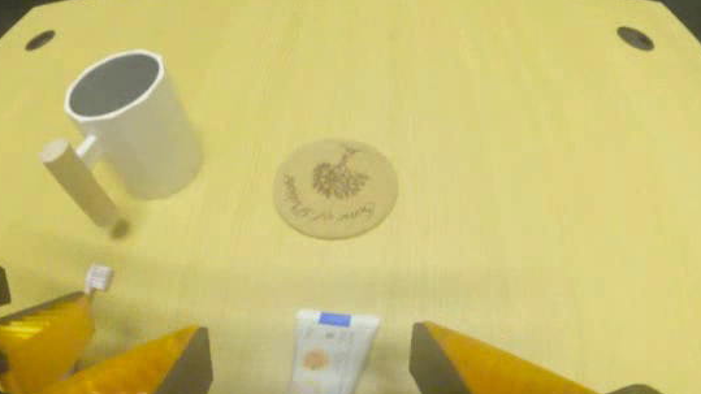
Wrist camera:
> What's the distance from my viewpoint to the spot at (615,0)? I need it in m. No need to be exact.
Approximately 0.49 m
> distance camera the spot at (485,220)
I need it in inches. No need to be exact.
Approximately 11 in
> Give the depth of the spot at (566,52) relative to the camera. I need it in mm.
Approximately 401 mm
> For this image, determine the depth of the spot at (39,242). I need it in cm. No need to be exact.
Approximately 26 cm
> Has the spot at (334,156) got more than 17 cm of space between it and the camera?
Yes
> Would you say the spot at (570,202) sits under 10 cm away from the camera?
No
